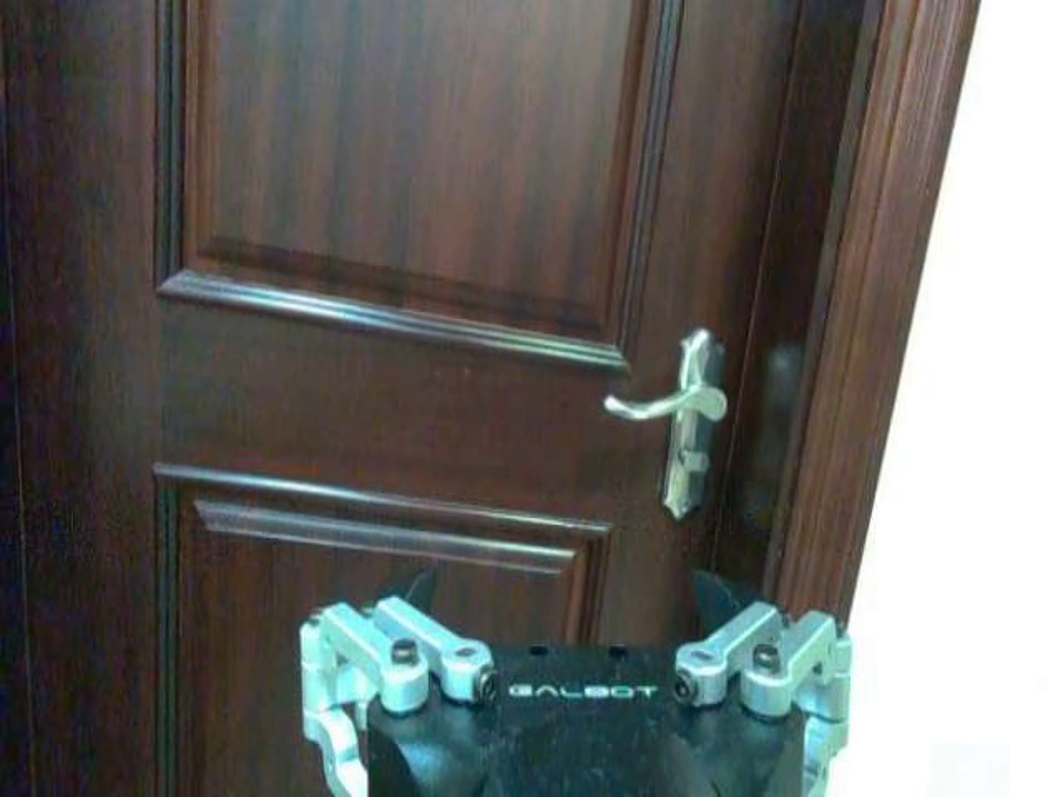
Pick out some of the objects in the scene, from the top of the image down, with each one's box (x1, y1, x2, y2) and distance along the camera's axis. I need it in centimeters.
brown wooden door: [7, 0, 801, 794]; 49.1 cm
silver door handle: [605, 329, 727, 520]; 49.5 cm

